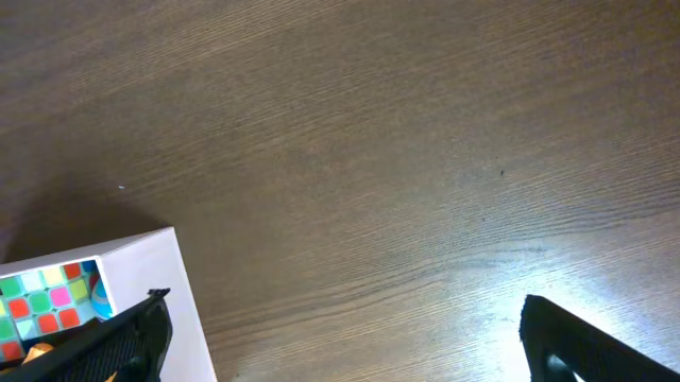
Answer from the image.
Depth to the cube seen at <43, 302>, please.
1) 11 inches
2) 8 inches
1) 11 inches
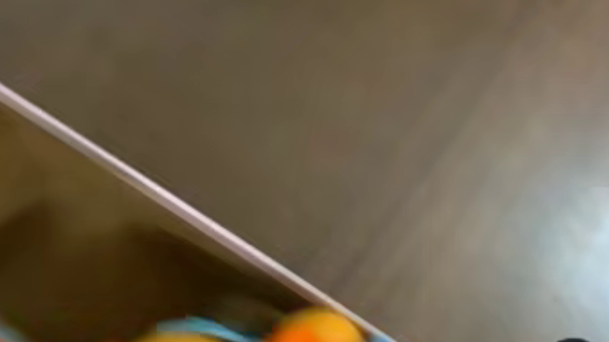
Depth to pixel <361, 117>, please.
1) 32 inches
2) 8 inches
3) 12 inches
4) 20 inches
3) 12 inches
